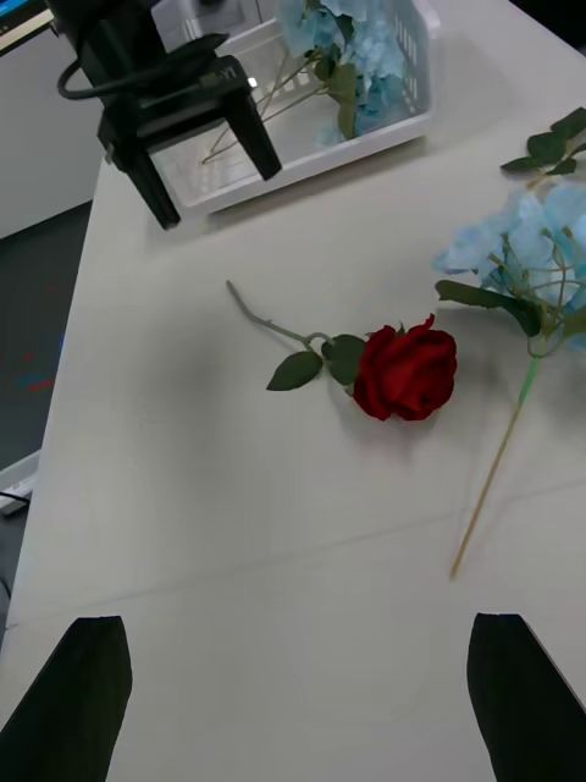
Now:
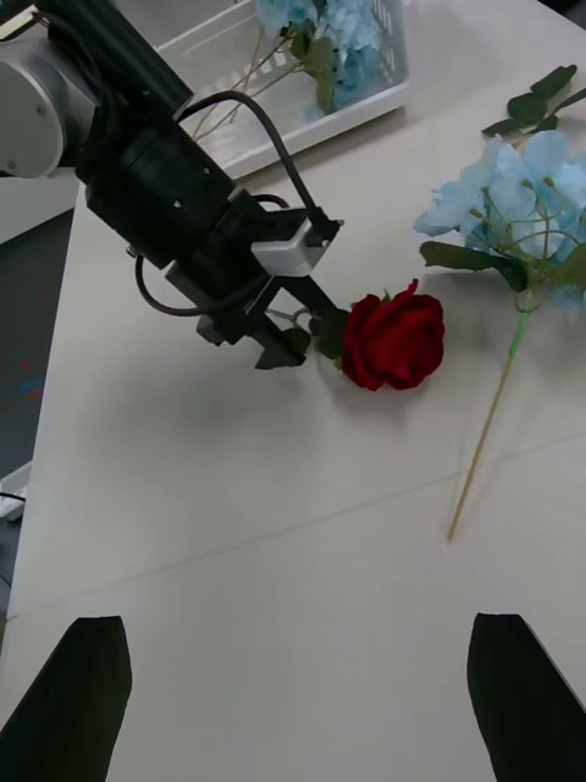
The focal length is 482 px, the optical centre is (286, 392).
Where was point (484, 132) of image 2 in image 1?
[502, 168]
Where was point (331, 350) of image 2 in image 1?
[343, 376]
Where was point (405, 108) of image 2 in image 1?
[426, 137]
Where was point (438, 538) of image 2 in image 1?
[441, 575]
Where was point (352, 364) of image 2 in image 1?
[364, 392]
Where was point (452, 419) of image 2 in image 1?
[459, 456]
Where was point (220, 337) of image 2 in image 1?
moved
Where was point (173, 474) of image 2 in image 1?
[180, 491]
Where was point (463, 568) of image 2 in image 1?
[464, 607]
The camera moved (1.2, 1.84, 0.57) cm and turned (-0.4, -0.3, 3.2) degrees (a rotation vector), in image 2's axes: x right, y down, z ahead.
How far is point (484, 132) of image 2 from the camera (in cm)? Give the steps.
Same point in image 1: (502, 168)
Lens distortion: small
Without the rotation = (502, 168) rotated by (0.4, 0.3, -3.2) degrees = (493, 152)
Shift in y = 152 - 132 = 20 px
Pixels from centre = 152 - 392 = -240 px
Depth = (focal length * move down - pixels from centre * move ahead) / shift = (482 * 1.84 - (-240) * 0.57) / 20 = (886.88 - (-136.8)) / 20 = 1023.68 / 20 = 51.2 cm
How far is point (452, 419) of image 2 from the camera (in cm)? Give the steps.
Same point in image 1: (459, 456)
Lens distortion: small
Without the rotation = (459, 456) rotated by (0.4, 0.3, -3.2) degrees = (465, 443)
Shift in y = 443 - 419 = 24 px
Pixels from centre = 443 - 392 = 51 px
Depth = (focal length * move down - pixels from centre * move ahead) / shift = (482 * 1.84 - 51 * 0.57) / 24 = (886.88 - 29.07) / 24 = 857.81 / 24 = 35.7 cm
